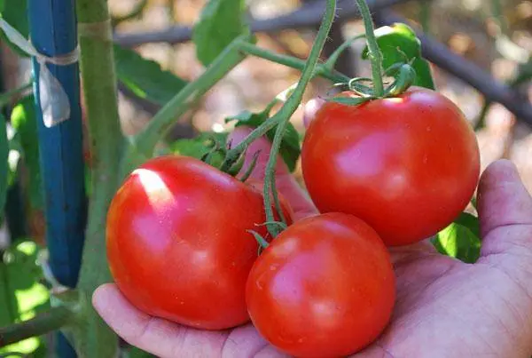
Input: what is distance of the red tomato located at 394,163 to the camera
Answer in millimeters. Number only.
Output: 490
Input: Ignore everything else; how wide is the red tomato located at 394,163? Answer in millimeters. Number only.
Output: 72
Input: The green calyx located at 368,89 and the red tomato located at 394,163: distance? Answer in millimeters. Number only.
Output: 36
